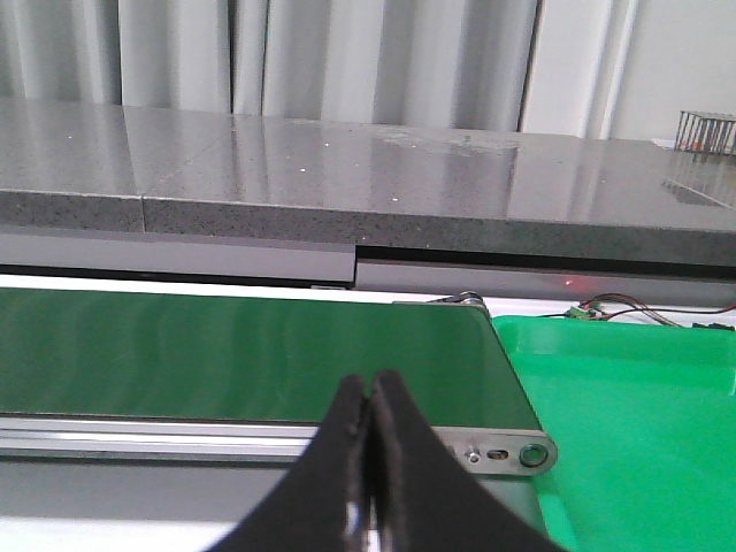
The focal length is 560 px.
**Question:** How far off is the spot at (392,67) from whoever took this picture, in meters? Reply in plain English.
**Answer:** Approximately 1.188 m.

**Question:** Could you estimate how far the spot at (283,73) is from the camera, in meters? Reply in plain English.
**Answer:** Depth: 1.167 m.

**Question:** Which one's further back, the spot at (419,107) or the spot at (309,332)? Reply in plain English.
**Answer:** I think the spot at (419,107).

